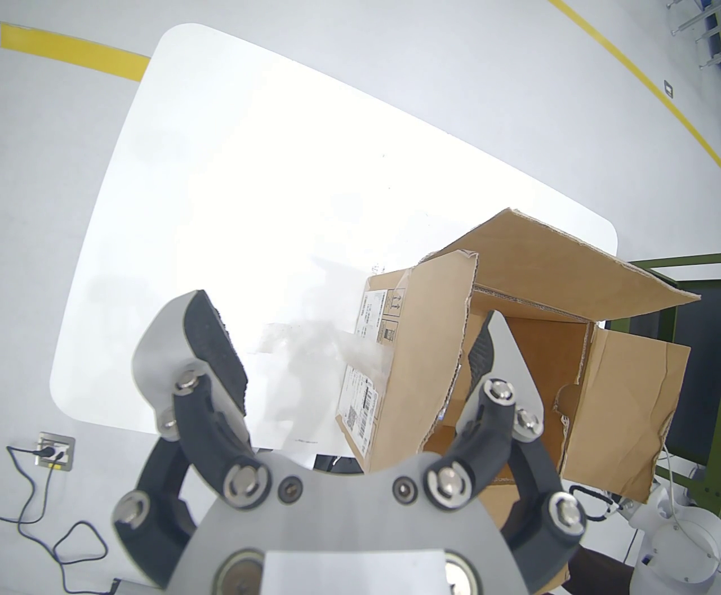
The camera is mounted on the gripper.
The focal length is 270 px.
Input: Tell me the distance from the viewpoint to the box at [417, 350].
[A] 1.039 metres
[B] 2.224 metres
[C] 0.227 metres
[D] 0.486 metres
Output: [C] 0.227 metres
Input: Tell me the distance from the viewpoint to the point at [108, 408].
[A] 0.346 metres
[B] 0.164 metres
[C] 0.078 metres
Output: [A] 0.346 metres
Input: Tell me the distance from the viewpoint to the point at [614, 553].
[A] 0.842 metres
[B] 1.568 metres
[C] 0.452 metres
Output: [B] 1.568 metres
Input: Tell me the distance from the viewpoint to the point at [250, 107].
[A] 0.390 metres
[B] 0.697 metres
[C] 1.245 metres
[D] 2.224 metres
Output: [A] 0.390 metres
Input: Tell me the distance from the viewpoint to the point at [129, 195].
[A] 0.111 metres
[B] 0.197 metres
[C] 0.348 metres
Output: [C] 0.348 metres
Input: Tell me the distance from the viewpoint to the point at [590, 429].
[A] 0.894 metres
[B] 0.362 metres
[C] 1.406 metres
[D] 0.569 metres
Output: [B] 0.362 metres
